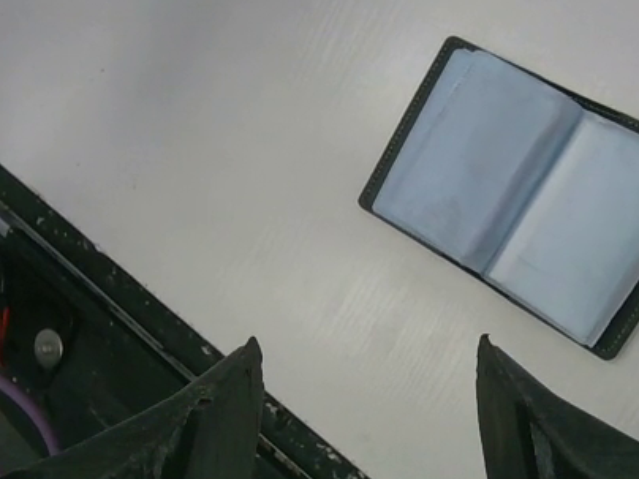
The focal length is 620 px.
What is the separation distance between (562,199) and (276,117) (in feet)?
0.600

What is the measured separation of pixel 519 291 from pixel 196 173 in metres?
0.226

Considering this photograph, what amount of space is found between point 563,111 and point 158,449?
26.2 cm

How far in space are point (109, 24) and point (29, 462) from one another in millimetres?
330

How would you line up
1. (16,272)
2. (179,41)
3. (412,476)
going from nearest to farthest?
(412,476) < (179,41) < (16,272)

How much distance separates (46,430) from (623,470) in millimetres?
467

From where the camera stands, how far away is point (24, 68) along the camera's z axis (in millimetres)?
519

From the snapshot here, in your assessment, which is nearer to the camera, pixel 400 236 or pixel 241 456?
pixel 241 456

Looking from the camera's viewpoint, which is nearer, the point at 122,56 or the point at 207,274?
the point at 207,274

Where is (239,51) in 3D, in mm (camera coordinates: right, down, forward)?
(-49, -118, 408)

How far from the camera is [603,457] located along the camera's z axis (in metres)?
0.076

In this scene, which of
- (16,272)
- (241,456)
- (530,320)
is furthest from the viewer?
(16,272)

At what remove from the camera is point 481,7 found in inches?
12.84

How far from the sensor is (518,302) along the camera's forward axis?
0.298m

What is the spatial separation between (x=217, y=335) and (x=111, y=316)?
0.098 meters

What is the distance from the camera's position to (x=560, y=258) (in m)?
0.285

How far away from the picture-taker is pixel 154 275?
1.422 ft

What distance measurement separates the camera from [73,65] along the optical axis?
1.607 feet

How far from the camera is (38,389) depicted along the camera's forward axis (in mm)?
479

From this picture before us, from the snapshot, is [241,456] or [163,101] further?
[163,101]

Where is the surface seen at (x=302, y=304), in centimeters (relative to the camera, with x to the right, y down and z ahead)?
(-0.9, 3.9, 37.0)

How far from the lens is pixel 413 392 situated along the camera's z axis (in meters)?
0.330

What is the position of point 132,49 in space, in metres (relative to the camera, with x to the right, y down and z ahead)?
(-0.129, -0.132, 0.459)
